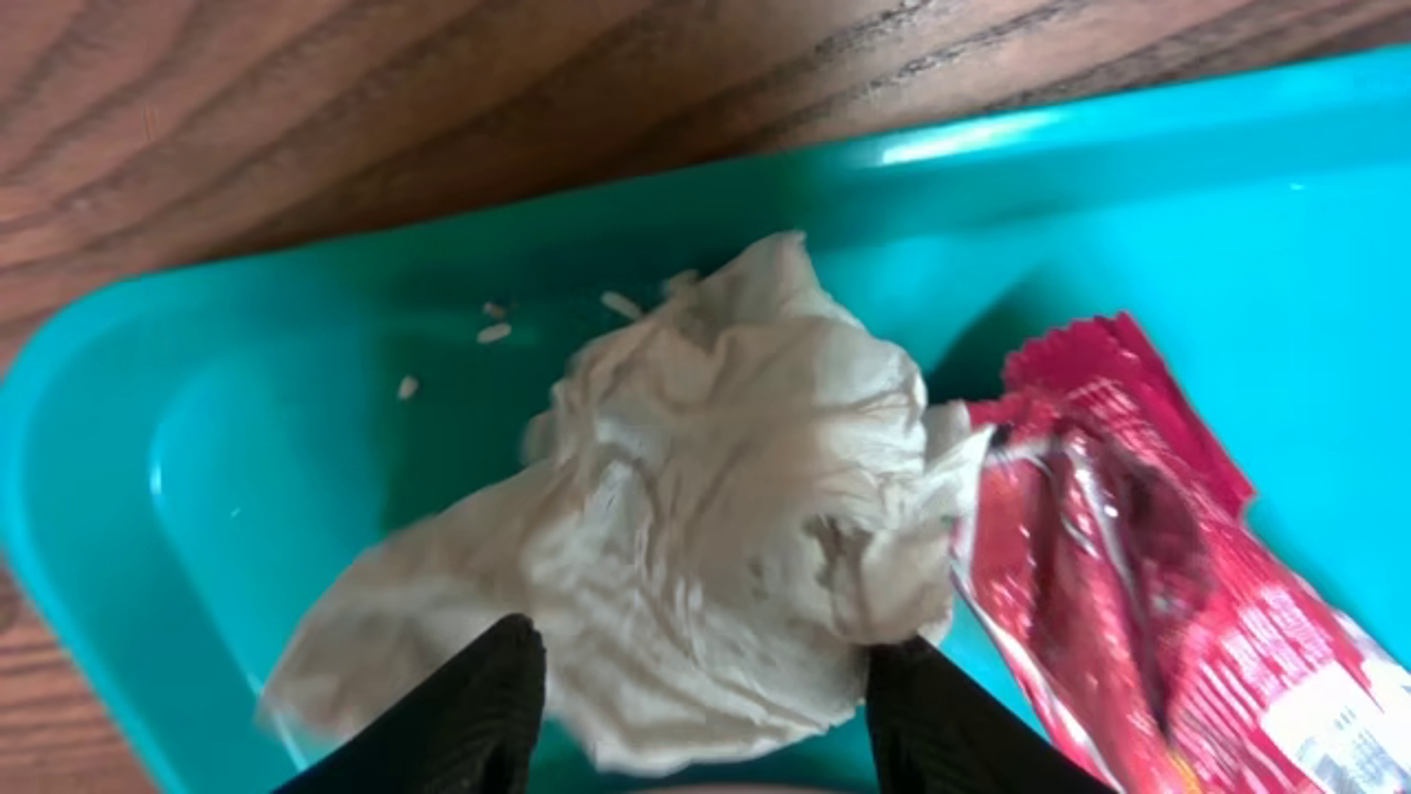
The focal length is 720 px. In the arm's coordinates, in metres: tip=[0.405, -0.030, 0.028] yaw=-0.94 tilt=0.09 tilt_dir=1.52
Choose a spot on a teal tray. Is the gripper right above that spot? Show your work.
Teal tray: pixel (217, 453)
Spot straight below the gripper: (715, 531)
Error right in the image ≈ -0.087 m
Error up in the image ≈ 0.010 m
Image right, in the arm's axes = (cos(yaw), sin(yaw)) = (cos(-0.94), sin(-0.94)) = (0.590, -0.808)
Image up, in the arm's axes = (-sin(yaw), cos(yaw)) = (0.808, 0.590)
Move = error right × image right + error up × image up = -0.087 × (0.590, -0.808) + 0.010 × (0.808, 0.590) = (-0.043, 0.076) m
Goal = tip + move = (0.405, -0.030) + (-0.043, 0.076) = (0.362, 0.046) m
Distance to move = √((-0.043)² + 0.076²) = 0.087 m
Lined up (within 0.02 m)? 0.087 ≥ 0.02, so no
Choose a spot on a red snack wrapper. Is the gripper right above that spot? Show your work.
Red snack wrapper: pixel (1134, 521)
Spot straight below the gripper: (715, 531)
Error right in the image ≈ 0.060 m
Error up in the image ≈ 0.014 m
Image right, in the arm's axes = (cos(yaw), sin(yaw)) = (cos(-0.94), sin(-0.94)) = (0.590, -0.808)
Image up, in the arm's axes = (-sin(yaw), cos(yaw)) = (0.808, 0.590)
Move = error right × image right + error up × image up = 0.060 × (0.590, -0.808) + 0.014 × (0.808, 0.590) = (0.047, -0.040) m
Goal = tip + move = (0.405, -0.030) + (0.047, -0.040) = (0.452, -0.070) m
Distance to move = √(0.047² + (-0.040)²) = 0.062 m
Lined up (within 0.02 m)? 0.062 ≥ 0.02, so no
